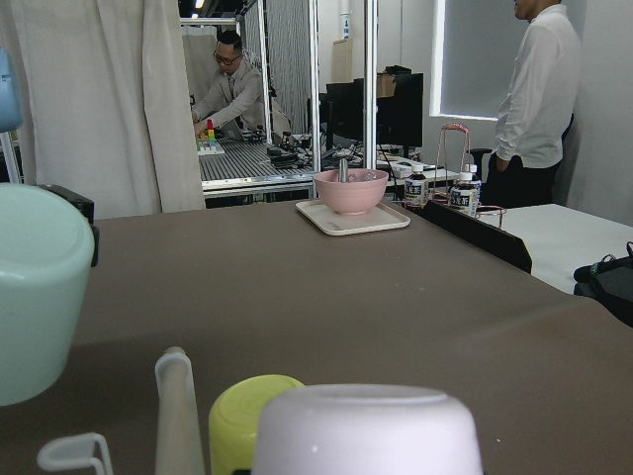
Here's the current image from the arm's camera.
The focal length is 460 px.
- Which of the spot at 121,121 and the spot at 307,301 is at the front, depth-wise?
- The spot at 307,301
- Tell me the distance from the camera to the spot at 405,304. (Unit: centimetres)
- 70.3 cm
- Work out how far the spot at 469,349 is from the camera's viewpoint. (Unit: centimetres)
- 57.7 cm
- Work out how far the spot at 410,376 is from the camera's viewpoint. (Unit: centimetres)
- 53.0 cm
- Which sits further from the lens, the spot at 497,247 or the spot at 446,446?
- The spot at 497,247
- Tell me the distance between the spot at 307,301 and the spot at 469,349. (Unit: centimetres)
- 25.9 cm
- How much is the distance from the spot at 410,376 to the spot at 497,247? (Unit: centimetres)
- 44.9 cm
